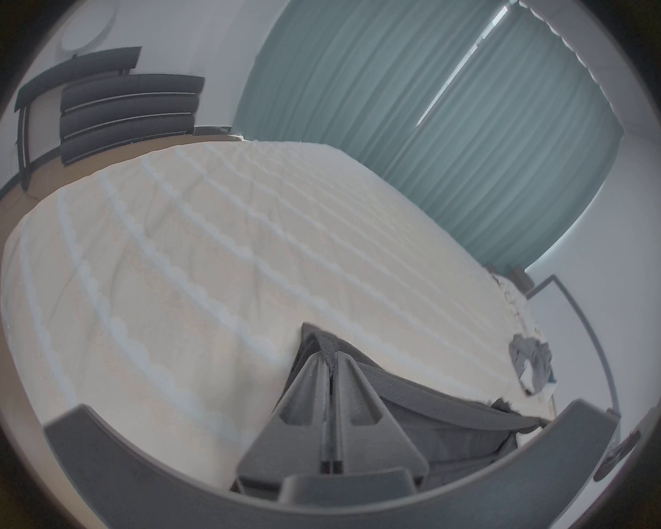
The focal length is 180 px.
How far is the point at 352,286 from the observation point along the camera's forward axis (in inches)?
10.28

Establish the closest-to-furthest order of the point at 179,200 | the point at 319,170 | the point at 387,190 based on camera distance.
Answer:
the point at 179,200 → the point at 319,170 → the point at 387,190

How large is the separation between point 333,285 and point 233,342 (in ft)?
0.47

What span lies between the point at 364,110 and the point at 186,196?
1511 mm

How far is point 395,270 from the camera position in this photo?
35.6 centimetres

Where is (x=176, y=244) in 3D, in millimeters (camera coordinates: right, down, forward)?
(-171, -23, 163)

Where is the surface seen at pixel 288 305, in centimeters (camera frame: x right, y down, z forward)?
(-4.4, 4.5, 19.1)

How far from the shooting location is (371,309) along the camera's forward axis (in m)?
0.25

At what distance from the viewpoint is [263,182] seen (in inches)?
12.87

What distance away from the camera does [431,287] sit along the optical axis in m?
0.40

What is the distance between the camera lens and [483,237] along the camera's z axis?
125.8 centimetres

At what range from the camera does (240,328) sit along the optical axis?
0.492 feet

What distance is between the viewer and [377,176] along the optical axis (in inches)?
41.58

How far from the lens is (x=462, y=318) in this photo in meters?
0.38

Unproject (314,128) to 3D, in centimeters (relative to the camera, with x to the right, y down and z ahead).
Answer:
(-12.5, -118.1, 132.0)

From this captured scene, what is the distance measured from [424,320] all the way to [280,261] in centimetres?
26.8

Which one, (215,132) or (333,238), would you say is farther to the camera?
(215,132)

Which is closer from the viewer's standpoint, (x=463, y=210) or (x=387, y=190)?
(x=387, y=190)

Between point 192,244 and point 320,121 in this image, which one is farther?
point 320,121

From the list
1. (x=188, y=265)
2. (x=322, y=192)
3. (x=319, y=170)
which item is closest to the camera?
(x=188, y=265)

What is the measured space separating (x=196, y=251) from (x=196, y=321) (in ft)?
0.27

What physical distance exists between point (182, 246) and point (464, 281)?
0.81 metres

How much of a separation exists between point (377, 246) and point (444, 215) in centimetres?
132.1
